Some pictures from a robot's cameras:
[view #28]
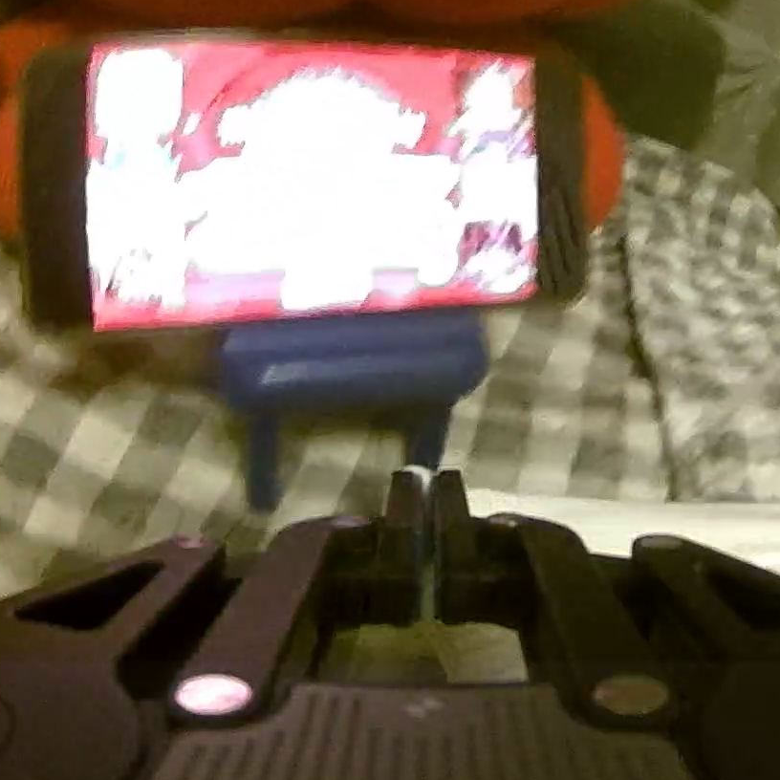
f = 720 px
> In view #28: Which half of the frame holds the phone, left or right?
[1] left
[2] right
1
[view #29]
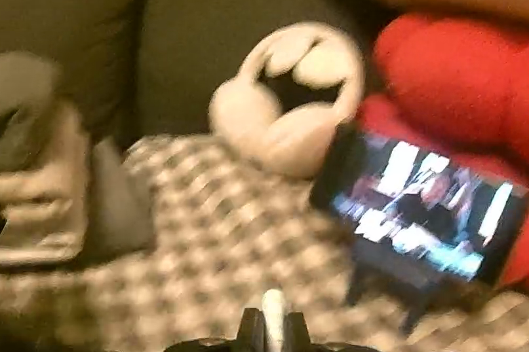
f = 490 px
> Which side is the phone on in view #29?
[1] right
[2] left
1
